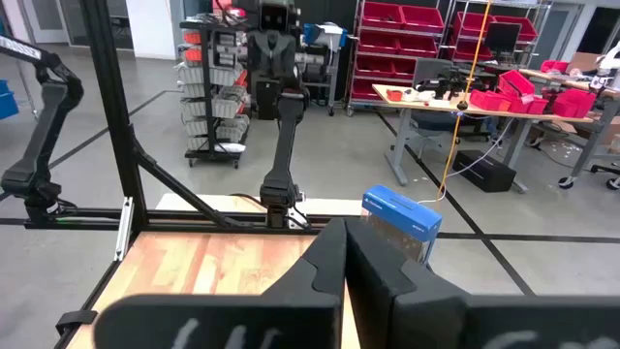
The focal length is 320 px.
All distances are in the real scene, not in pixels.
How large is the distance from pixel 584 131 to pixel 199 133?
4003 mm

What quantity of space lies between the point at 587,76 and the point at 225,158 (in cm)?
363.0

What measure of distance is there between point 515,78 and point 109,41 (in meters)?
2.84

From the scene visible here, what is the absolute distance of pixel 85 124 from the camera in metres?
3.44

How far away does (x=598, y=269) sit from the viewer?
2011 mm

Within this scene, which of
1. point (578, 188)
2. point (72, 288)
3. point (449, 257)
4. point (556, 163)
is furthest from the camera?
point (556, 163)

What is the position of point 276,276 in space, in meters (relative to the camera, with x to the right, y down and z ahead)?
(-0.080, 0.234, 0.725)

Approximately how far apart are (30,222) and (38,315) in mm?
1042

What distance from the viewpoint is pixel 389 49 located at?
4.12 metres

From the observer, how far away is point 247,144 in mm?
3296

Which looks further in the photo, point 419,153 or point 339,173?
point 419,153

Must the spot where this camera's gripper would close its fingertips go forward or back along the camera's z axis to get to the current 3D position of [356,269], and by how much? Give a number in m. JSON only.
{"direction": "back", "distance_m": 0.025}

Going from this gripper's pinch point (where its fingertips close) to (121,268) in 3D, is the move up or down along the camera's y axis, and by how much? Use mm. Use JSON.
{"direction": "down", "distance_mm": 193}

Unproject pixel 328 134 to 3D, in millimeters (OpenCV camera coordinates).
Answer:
(218, -501, 3802)

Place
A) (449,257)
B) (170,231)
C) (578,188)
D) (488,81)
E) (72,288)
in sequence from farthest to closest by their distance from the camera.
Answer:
(578,188) > (488,81) > (449,257) > (72,288) > (170,231)

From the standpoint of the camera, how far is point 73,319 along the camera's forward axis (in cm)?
58.2

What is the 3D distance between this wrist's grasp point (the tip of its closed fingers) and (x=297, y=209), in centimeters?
82.9

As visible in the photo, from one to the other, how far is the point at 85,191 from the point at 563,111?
12.460 feet

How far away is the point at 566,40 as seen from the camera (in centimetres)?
461.4

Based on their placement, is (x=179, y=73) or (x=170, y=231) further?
(x=179, y=73)

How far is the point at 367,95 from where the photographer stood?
4.43 meters

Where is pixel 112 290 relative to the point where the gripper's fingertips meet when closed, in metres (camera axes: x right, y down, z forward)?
(-0.429, 0.224, 0.546)

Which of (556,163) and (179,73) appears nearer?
(179,73)

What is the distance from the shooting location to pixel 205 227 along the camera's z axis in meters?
0.84

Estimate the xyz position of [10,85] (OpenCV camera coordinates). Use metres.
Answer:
(-3.697, -1.104, 3.816)

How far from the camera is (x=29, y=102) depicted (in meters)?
3.49

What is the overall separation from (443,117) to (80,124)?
3854mm
